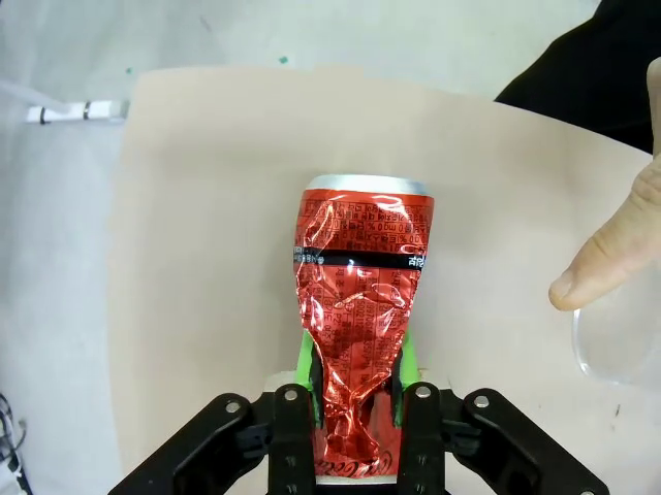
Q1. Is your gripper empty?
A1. No, your gripper is holding something.

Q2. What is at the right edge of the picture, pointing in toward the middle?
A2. A person's finger

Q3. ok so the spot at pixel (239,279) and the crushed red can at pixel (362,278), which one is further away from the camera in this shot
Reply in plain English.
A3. The spot at pixel (239,279) is deeper.

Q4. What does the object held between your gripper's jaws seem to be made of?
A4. Thin metal

